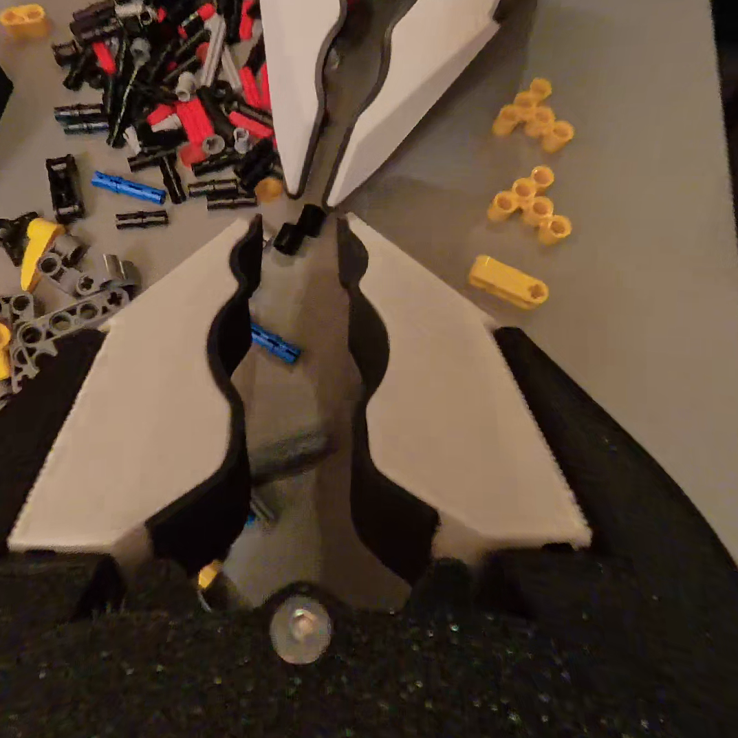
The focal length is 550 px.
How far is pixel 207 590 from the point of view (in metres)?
0.155

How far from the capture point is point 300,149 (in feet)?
0.473

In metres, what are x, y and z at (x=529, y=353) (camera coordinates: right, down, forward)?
(0.025, -0.004, 0.095)

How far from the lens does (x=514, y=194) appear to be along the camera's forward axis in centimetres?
17.7

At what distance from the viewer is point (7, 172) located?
163mm

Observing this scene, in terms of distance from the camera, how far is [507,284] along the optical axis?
0.172 metres

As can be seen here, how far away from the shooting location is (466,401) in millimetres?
86

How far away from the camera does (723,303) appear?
188 mm

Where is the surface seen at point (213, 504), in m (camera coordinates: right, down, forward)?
(-0.020, 0.016, 0.072)

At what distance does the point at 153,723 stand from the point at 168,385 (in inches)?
1.72

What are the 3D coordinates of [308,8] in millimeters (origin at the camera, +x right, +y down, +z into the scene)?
(-15, -91, 125)

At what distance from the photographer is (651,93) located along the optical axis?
19.9 cm

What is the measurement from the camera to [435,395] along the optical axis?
0.282ft
